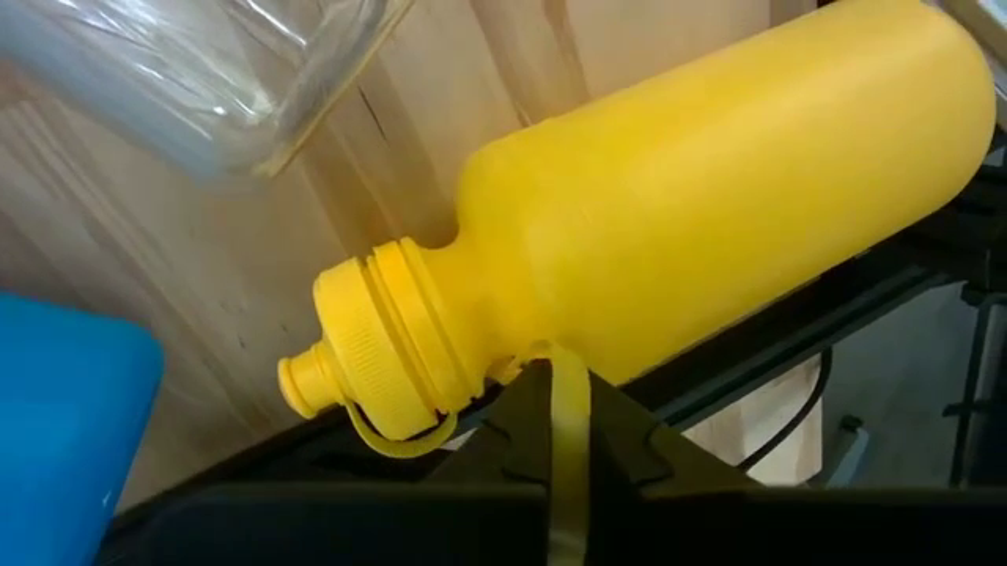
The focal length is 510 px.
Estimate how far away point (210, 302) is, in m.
0.15
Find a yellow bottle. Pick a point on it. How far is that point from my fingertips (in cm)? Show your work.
Where the fingertips would meet: pixel (555, 376), depth ≈ 11.0 cm
Yellow bottle: pixel (666, 205), depth ≈ 11.6 cm
Forward = object depth - fingertip depth = 11.6 - 11.0 = 0.6 cm
Right of the fingertips ≈ 2.6 cm
Down from the fingertips ≈ -3.8 cm
Straight-line distance = √(forward² + right² + down²) = √(0.6² + 2.6² + (-3.8)²) = 4.6 cm
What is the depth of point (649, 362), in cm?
13.2
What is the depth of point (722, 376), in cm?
21.2
